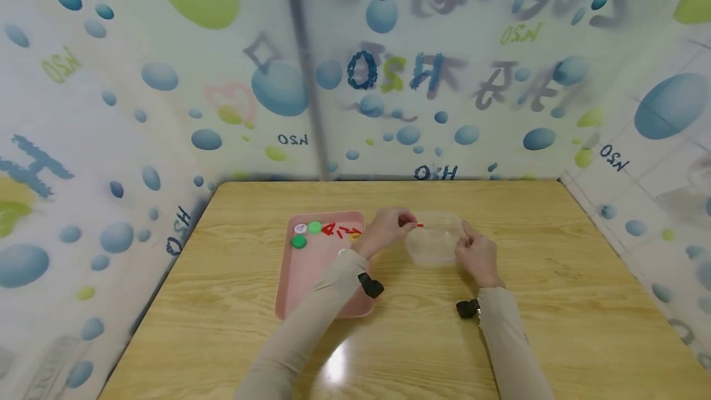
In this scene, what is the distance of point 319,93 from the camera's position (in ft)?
1.880

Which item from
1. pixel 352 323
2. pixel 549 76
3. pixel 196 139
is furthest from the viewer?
pixel 196 139

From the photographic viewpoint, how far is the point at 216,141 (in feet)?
2.220

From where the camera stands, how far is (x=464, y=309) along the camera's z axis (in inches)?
19.31

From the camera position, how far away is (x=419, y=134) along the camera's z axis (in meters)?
0.675

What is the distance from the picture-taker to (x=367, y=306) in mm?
509

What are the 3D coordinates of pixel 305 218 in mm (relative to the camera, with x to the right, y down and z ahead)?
(-137, 52, 651)

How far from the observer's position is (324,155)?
28.57 inches

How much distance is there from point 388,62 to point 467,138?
0.286 meters

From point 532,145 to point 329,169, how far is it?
1.764 ft

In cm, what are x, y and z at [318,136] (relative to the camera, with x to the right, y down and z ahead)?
(-10.6, -17.7, 66.4)

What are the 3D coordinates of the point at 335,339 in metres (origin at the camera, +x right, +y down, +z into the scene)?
(-0.047, 0.287, 0.488)

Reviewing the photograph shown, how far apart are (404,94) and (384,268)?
1.423ft

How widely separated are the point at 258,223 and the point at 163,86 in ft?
1.252

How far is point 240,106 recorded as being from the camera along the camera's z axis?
60.5cm

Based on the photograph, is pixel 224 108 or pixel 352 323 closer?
pixel 352 323

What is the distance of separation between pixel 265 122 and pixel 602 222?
33.17 inches

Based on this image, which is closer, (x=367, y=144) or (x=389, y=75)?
(x=389, y=75)

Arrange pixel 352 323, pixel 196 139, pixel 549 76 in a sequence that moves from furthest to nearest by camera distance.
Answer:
pixel 196 139
pixel 549 76
pixel 352 323

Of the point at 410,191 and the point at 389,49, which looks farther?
the point at 410,191

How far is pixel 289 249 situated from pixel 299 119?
13.29 inches

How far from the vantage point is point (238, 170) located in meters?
0.749

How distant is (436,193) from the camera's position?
744mm
